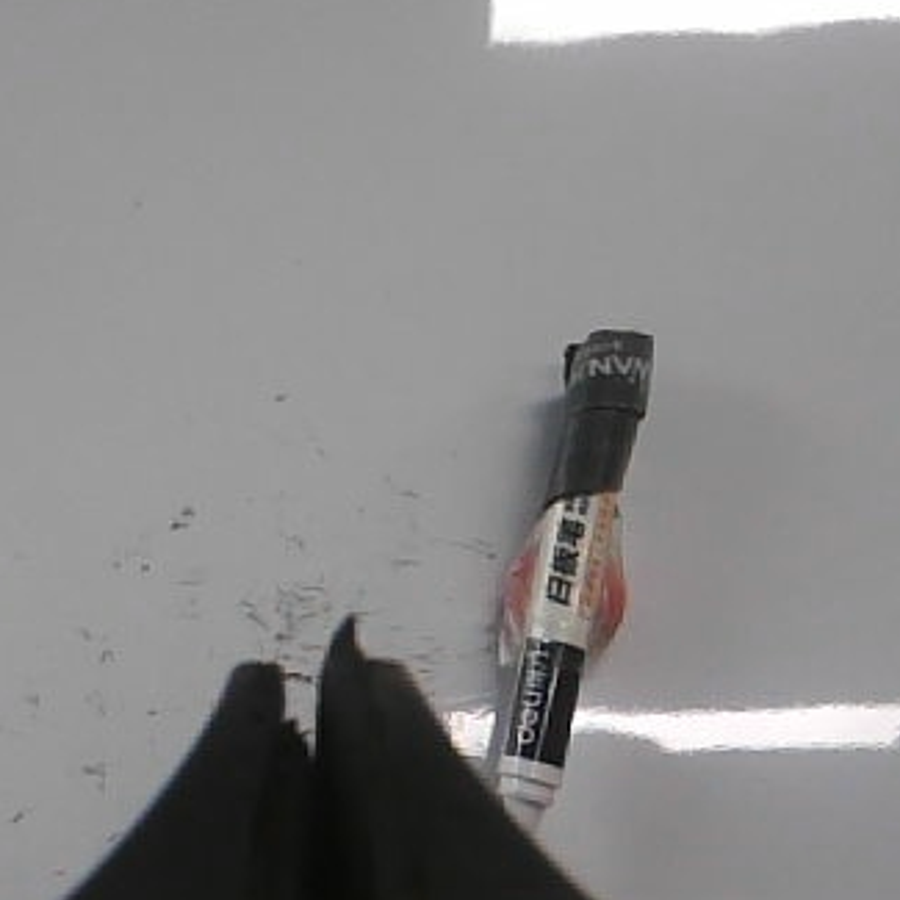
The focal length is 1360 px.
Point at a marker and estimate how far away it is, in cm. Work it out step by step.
Location: (574, 585)
Opposite edges: (538, 813), (593, 334)
Size in the image = √((593 − 538)² + (813 − 334)²) = 482 px
Real size ≈ 11.5 cm
Distance from the camera = focal length × real size ÷ size in the image = 1360 × 11.5 ÷ 482 = 32.4 cm
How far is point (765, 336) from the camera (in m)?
0.360
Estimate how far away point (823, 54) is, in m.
0.380
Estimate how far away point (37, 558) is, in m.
0.350
